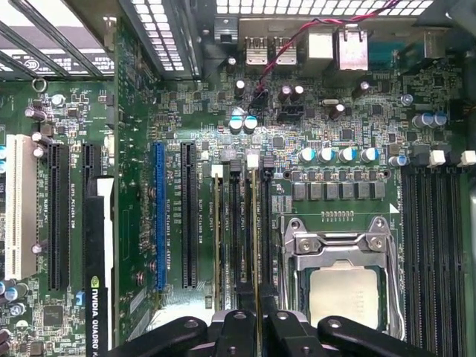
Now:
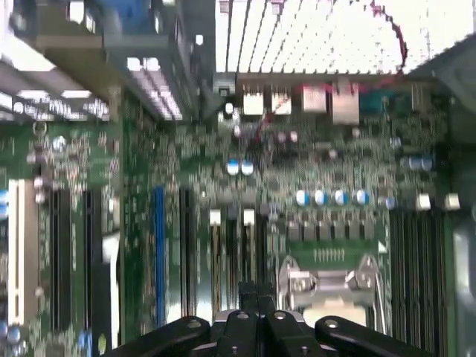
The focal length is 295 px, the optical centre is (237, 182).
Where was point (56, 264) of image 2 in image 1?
[54, 220]
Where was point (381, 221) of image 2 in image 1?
[393, 180]
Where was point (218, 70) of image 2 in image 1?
[219, 11]
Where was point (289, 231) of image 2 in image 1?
[295, 190]
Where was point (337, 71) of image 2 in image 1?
[344, 13]
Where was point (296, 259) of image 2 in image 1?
[302, 219]
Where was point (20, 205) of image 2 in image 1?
[18, 160]
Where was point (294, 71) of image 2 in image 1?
[298, 12]
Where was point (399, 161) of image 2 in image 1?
[411, 119]
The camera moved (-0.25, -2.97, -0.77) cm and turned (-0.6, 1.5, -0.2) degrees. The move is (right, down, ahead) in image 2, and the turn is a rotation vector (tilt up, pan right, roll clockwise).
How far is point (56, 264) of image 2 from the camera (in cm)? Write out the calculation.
Same point in image 1: (54, 220)
Lens distortion: small
Corrected for the turn = (54, 220) rotated by (0.6, -1.5, 0.2) degrees = (43, 217)
Shift in y = 217 - 264 = -47 px
Pixels from centre = 217 - 182 = 35 px
Depth = (focal length * move down - pixels from centre * move ahead) / shift = (295 * (-2.97) - 35 * (-0.77)) / (-47) = (-876.15 - (-26.95)) / (-47) = -849.2 / (-47) = 18.1 cm
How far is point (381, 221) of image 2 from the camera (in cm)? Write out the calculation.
Same point in image 1: (393, 180)
Lens distortion: small
Corrected for the turn = (393, 180) rotated by (0.6, -1.5, 0.2) degrees = (383, 177)
Shift in y = 177 - 221 = -44 px
Pixels from centre = 177 - 182 = -5 px
Depth = (focal length * move down - pixels from centre * move ahead) / shift = (295 * (-2.97) - (-5) * (-0.77)) / (-44) = (-876.15 - 3.85) / (-44) = -880 / (-44) = 20.0 cm
